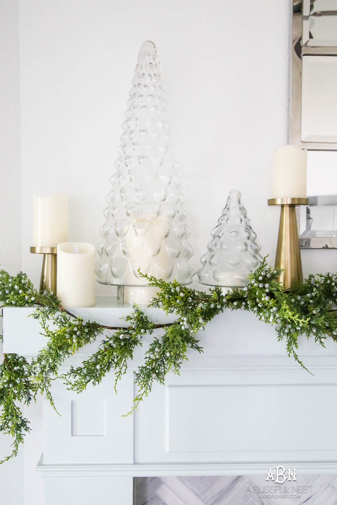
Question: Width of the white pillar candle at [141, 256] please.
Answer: 90 millimeters

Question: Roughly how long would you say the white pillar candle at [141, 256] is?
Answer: 175 millimeters

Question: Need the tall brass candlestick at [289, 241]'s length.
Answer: 195 millimeters

